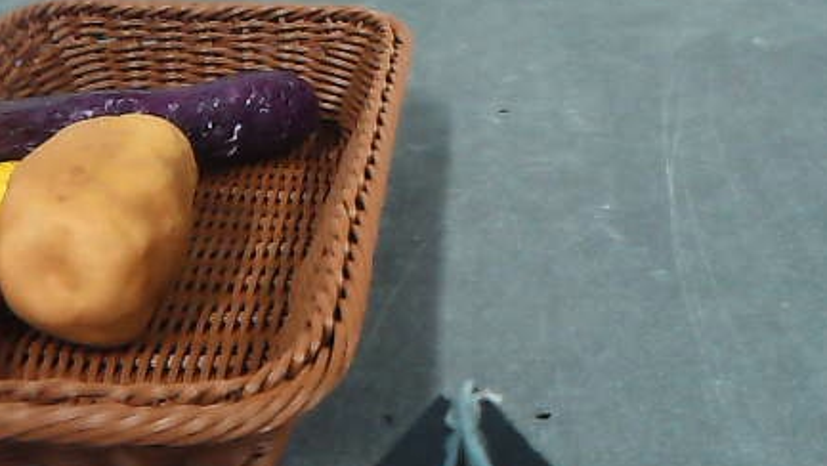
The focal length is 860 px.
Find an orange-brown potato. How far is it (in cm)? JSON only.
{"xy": [94, 222], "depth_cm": 26.9}
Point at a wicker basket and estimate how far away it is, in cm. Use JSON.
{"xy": [178, 417], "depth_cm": 20.5}
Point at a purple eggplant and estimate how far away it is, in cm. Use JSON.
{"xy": [251, 115], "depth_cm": 37.5}
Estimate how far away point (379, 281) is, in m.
0.354
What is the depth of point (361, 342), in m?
0.323
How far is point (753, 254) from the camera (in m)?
0.382
